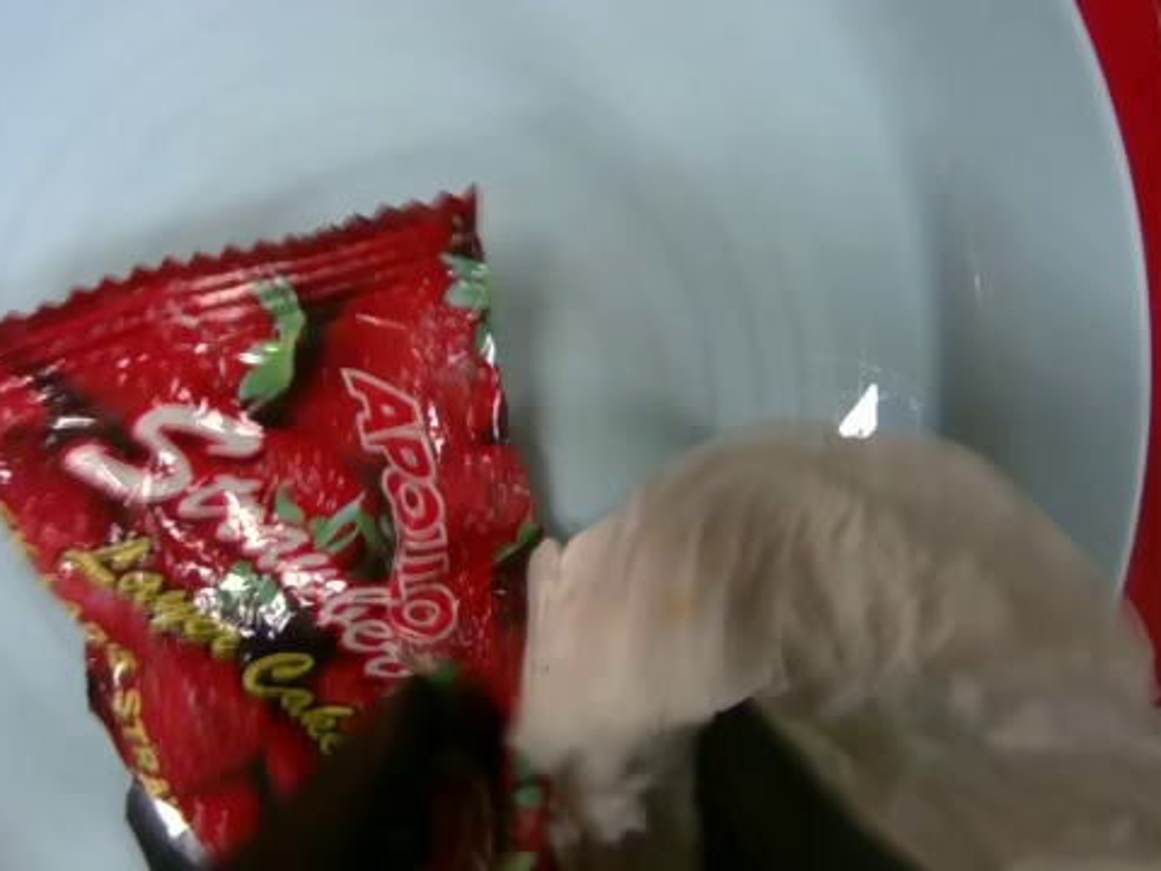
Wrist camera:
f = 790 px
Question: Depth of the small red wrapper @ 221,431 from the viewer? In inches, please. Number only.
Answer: 3.2

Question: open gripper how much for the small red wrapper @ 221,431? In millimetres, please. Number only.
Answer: 51

